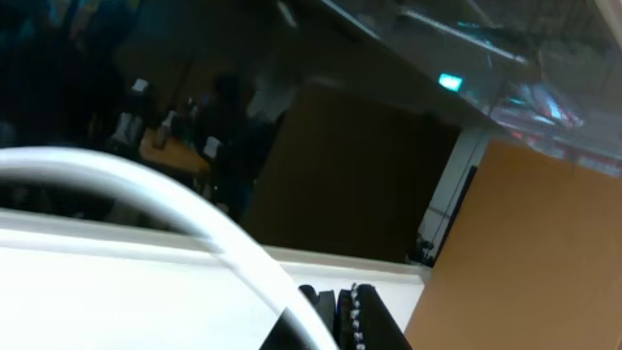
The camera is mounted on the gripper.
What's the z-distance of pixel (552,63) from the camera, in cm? Roughly 117 centimeters from the viewpoint.
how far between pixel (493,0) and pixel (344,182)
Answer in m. 0.55 meters or so.
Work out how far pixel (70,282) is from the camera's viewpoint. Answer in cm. Around 57 centimeters.
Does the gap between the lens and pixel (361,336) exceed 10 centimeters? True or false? False
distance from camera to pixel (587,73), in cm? I'd estimate 126 centimeters.
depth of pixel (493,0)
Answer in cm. Roughly 93 centimeters.
